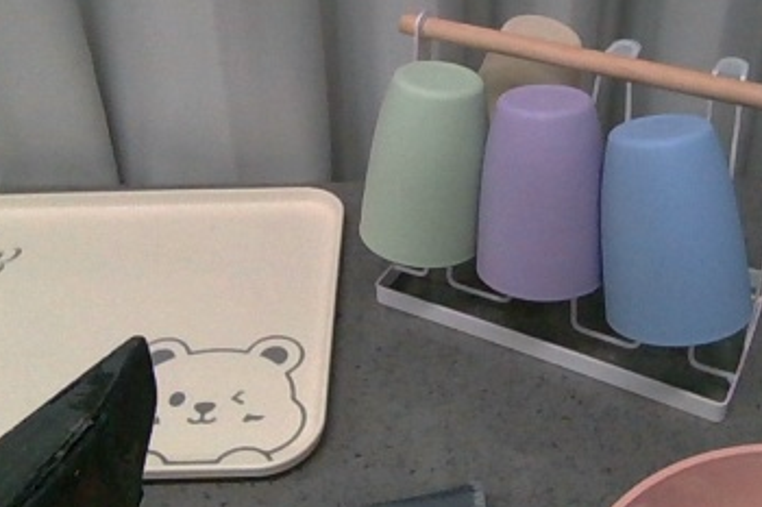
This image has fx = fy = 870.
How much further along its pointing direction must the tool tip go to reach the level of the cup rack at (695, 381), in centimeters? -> 29.4 cm
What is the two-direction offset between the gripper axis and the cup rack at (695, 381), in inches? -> Right by 5.8 in / down by 11.3 in
